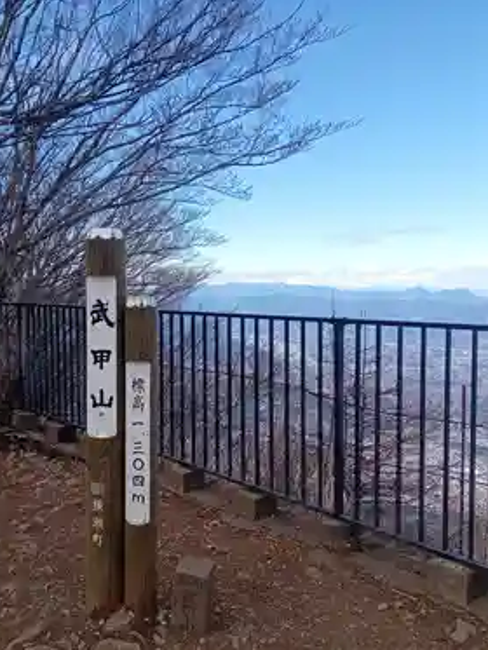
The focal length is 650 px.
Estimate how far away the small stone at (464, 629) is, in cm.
252.2
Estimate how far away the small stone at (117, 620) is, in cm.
252.0
